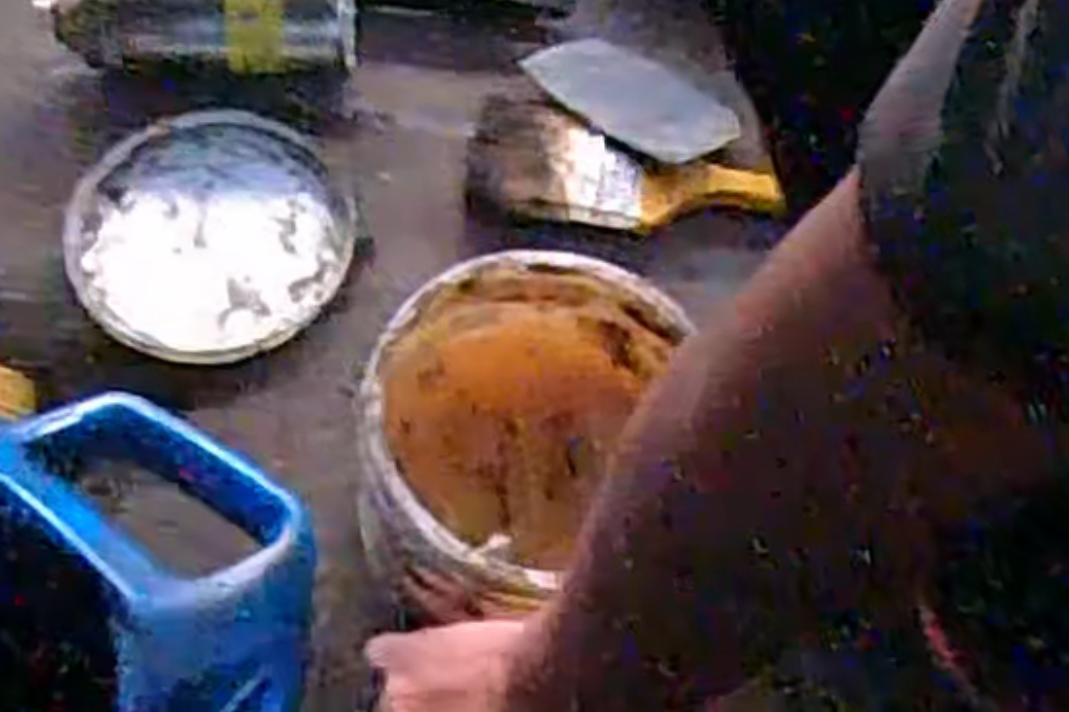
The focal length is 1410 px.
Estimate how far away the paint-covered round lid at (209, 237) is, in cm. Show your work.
Endpoints: (61, 237), (358, 237)
Real size ≈ 16.5 cm
Size in the image = 358 - 61 = 297 px
Distance = focal length × real size / size in the image = 1410 × 16.5 / 297 = 78.3 cm
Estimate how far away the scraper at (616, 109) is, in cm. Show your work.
Endpoints: (543, 48), (724, 149)
Real size ≈ 12.1 cm
Size in the image = √((724 - 543)² + (149 - 48)²) = 207 px
Distance = focal length × real size / size in the image = 1410 × 12.1 / 207 = 82.4 cm
